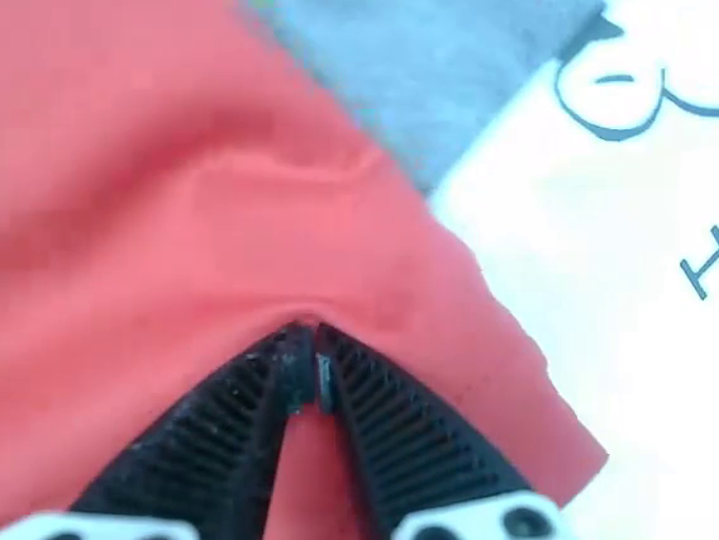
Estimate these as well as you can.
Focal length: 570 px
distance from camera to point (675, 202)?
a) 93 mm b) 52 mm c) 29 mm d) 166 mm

d) 166 mm

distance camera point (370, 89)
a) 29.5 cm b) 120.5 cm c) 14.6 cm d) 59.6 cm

c) 14.6 cm

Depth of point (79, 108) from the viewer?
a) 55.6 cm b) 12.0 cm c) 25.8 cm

b) 12.0 cm

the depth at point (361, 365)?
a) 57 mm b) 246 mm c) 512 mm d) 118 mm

d) 118 mm

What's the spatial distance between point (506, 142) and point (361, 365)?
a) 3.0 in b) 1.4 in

a) 3.0 in

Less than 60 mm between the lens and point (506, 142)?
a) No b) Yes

a) No

